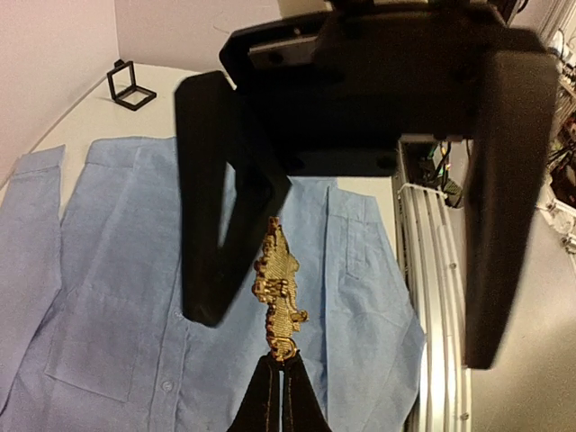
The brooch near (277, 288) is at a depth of 97 millimetres.
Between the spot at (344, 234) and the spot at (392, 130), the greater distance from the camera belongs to the spot at (344, 234).
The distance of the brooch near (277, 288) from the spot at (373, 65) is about 75 millimetres.
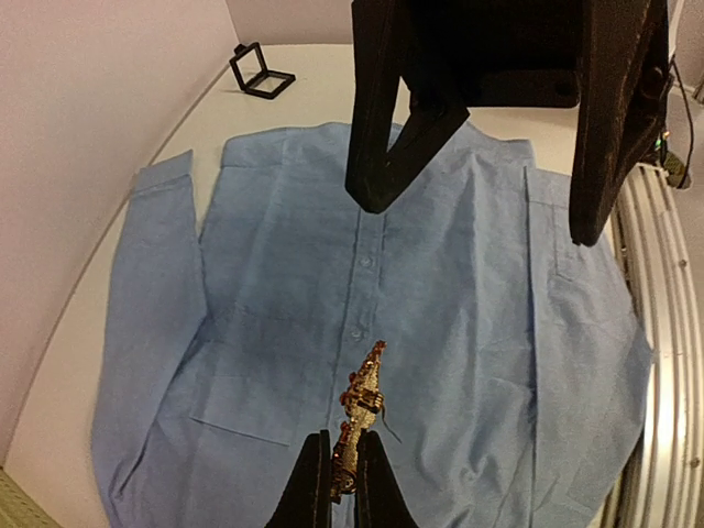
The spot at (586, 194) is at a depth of 69 millimetres.
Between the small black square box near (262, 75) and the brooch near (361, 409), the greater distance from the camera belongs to the small black square box.
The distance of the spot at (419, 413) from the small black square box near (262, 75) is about 628 millimetres.
